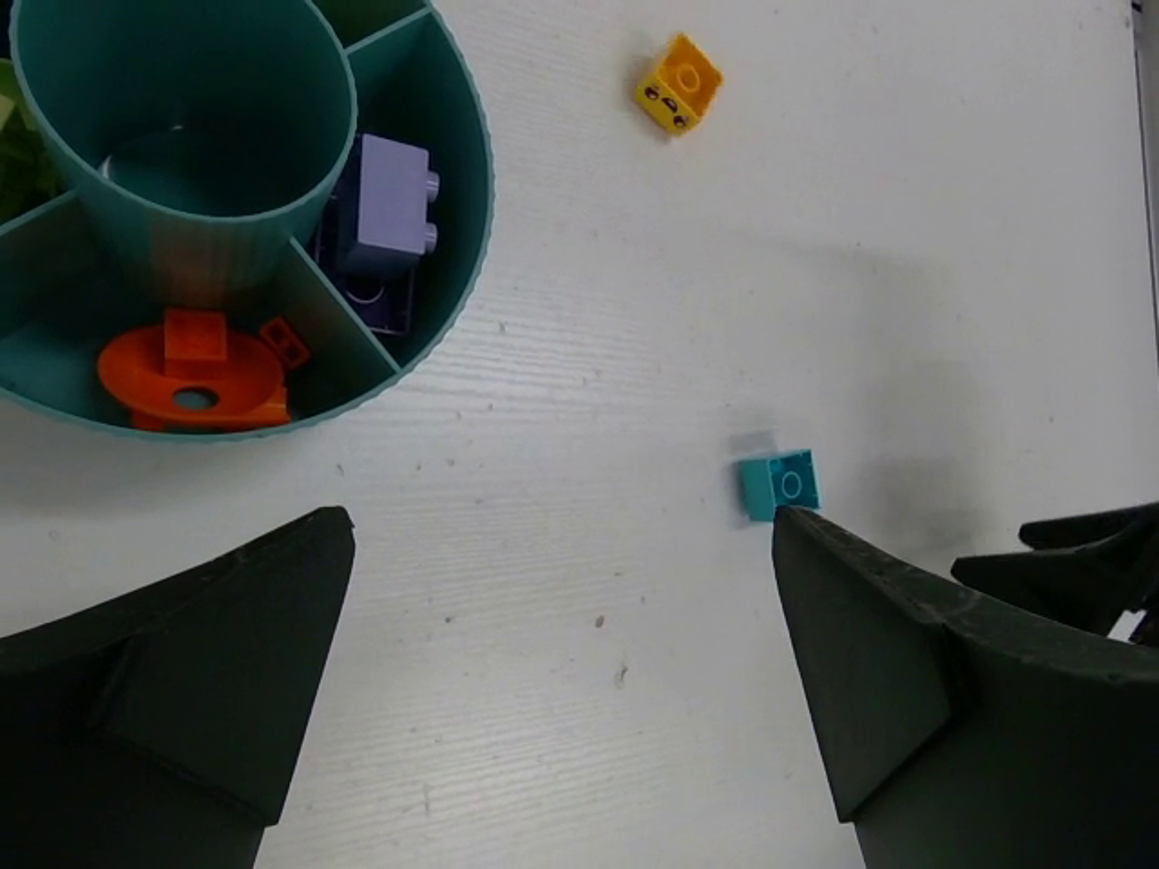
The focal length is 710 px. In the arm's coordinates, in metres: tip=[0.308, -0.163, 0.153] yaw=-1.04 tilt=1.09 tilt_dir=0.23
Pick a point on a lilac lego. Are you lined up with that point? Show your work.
Lilac lego: pixel (388, 185)
Where the gripper would land if lowered straight down: (388, 527)
Error right in the picture ≈ -0.024 m
Error up in the picture ≈ 0.095 m
Picture right, in the arm's axes = (cos(yaw), sin(yaw)) = (cos(-1.04), sin(-1.04)) = (0.506, -0.862)
Picture up, in the arm's axes = (-sin(yaw), cos(yaw)) = (0.862, 0.506)
Move = error right · picture right + error up · picture up = -0.024 · (0.506, -0.862) + 0.095 · (0.862, 0.506) = (0.070, 0.069) m
Goal = tip + move = (0.308, -0.163) + (0.070, 0.069) = (0.378, -0.094) m
Length of the move = √(0.070² + 0.069²) = 0.098 m
Lined up (within 0.02 m)? 0.098 ≥ 0.02, so no
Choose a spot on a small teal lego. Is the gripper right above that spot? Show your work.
Small teal lego: pixel (779, 480)
Where the gripper would land if lowered straight down: (388, 527)
Error right in the picture ≈ 0.186 m
Error up in the picture ≈ 0.022 m
Picture right, in the arm's axes = (cos(yaw), sin(yaw)) = (cos(-1.04), sin(-1.04)) = (0.506, -0.862)
Picture up, in the arm's axes = (-sin(yaw), cos(yaw)) = (0.862, 0.506)
Move = error right · picture right + error up · picture up = 0.186 · (0.506, -0.862) + 0.022 · (0.862, 0.506) = (0.113, -0.149) m
Goal = tip + move = (0.308, -0.163) + (0.113, -0.149) = (0.421, -0.312) m
Length of the move = √(0.113² + (-0.149)²) = 0.187 m
Lined up (within 0.02 m)? 0.187 ≥ 0.02, so no
